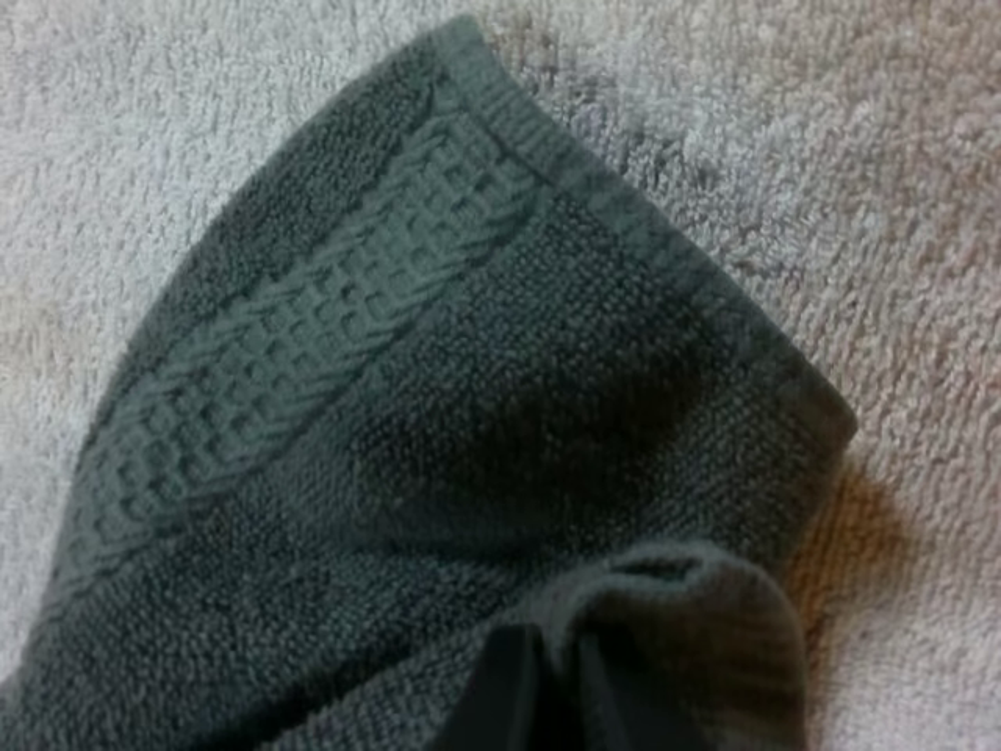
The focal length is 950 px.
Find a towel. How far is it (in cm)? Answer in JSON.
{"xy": [440, 398], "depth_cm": 13.3}
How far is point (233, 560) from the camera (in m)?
0.141
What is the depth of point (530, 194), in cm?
13.9
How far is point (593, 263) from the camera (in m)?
0.135
